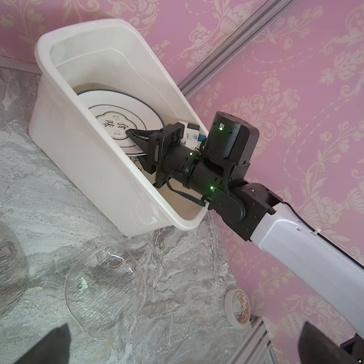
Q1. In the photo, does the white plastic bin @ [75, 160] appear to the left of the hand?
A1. yes

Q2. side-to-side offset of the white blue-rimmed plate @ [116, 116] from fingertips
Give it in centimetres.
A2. left 12.7 centimetres

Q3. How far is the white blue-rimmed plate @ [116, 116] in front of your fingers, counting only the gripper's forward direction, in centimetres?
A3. 42.3 centimetres

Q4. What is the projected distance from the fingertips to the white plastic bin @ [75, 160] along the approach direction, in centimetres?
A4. 32.6 centimetres

